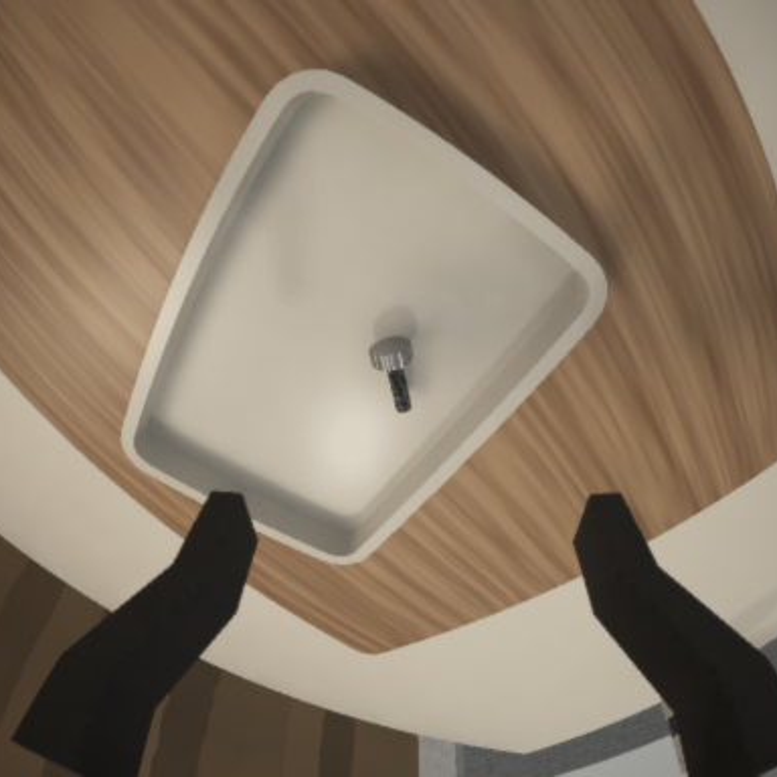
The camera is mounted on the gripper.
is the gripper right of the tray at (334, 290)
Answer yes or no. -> yes
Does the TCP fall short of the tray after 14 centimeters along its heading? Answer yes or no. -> no
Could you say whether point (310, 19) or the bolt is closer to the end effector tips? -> the bolt
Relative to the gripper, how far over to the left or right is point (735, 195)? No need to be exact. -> right by 12 centimeters
